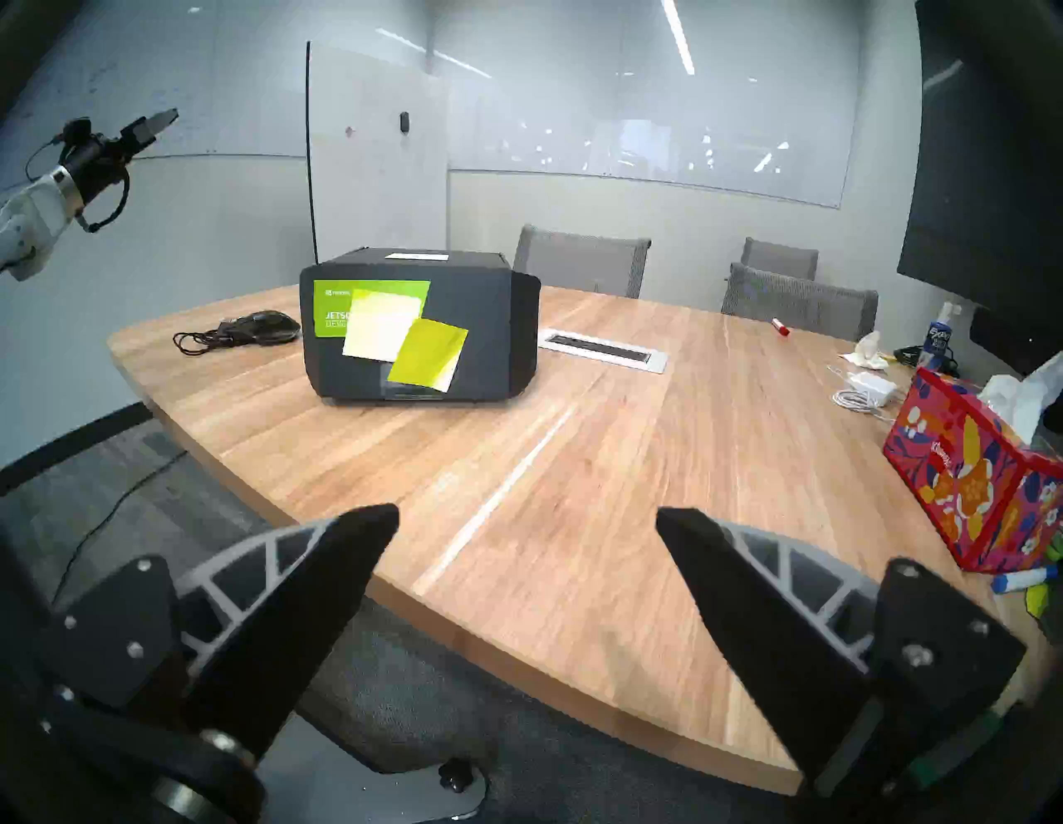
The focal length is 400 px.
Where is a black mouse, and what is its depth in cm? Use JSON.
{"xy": [267, 327], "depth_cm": 63.2}
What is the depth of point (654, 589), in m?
0.266
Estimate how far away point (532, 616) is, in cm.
24.2
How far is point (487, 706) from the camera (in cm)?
83.4
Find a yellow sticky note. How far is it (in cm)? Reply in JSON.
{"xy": [429, 353], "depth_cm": 45.1}
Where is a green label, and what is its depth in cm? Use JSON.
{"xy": [330, 293], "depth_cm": 43.6}
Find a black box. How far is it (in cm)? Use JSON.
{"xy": [478, 296], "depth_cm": 45.4}
